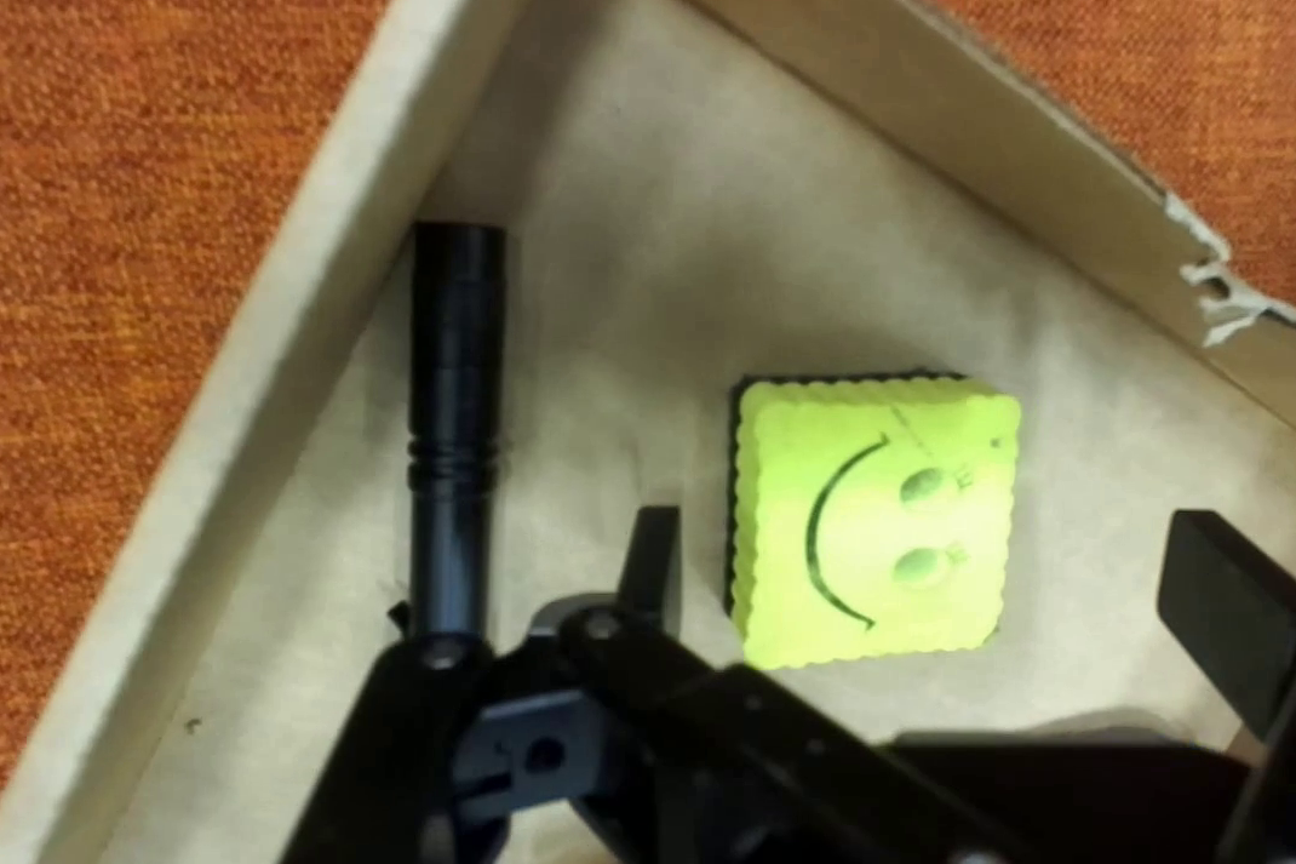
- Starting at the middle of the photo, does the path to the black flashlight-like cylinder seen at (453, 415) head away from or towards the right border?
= away from
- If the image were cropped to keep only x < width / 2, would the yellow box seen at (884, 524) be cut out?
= yes
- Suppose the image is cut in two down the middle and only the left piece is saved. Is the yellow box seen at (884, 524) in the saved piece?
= no
